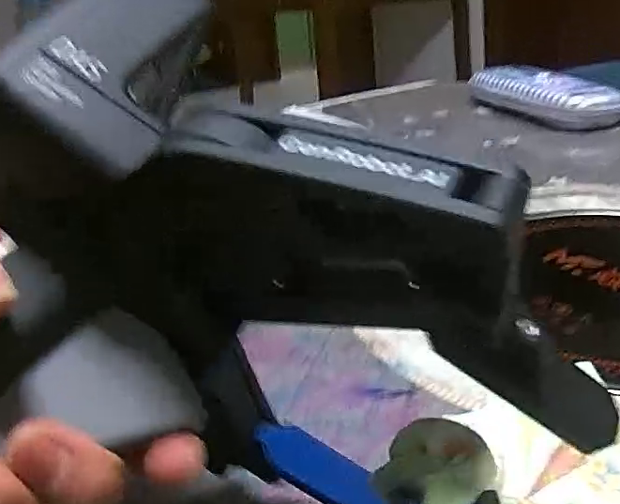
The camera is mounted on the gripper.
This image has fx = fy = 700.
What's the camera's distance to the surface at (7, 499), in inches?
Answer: The surface at (7, 499) sits about 5.5 inches away.
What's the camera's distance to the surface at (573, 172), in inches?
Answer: The surface at (573, 172) sits about 23.3 inches away.
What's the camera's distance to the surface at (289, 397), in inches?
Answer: The surface at (289, 397) sits about 13.2 inches away.
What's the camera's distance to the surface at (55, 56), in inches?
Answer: The surface at (55, 56) sits about 6.4 inches away.
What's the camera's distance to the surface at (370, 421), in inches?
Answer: The surface at (370, 421) sits about 12.1 inches away.
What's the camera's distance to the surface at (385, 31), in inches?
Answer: The surface at (385, 31) sits about 129.9 inches away.
